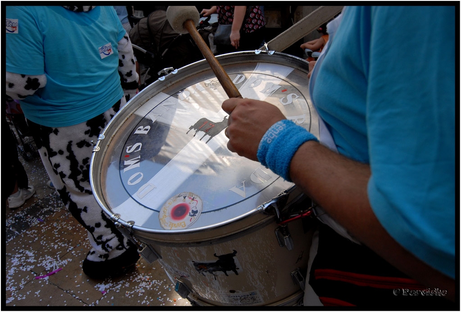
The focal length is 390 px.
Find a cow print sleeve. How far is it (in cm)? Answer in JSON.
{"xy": [128, 67], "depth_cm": 134.6}
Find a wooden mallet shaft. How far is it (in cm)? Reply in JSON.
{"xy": [212, 60], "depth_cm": 75.7}
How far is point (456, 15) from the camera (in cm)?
39.8
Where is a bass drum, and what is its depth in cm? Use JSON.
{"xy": [208, 184], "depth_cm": 71.2}
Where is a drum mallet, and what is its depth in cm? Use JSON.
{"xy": [188, 25], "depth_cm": 85.6}
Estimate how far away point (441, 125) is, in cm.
39.9
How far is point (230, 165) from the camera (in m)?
0.73
